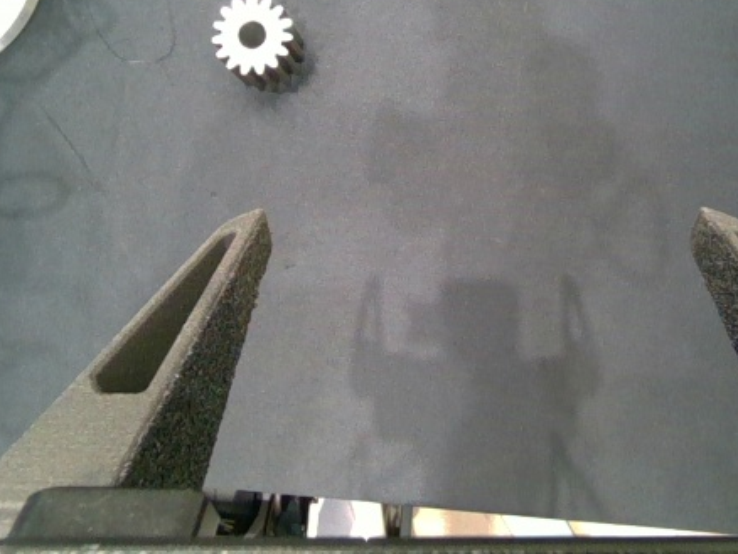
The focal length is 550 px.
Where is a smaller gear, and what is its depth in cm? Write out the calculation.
Pixel: (260, 46)
Opposite edges: (234, 71), (284, 9)
Size in the image = √((284 - 234)² + (71 - 9)²) = 80 px
Physical size ≈ 4.1 cm
Depth = focal length · physical size / size in the image = 550 · 4.1 / 80 = 28.2 cm
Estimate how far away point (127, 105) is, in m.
0.307
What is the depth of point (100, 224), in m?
0.305
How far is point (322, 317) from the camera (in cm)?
29.9
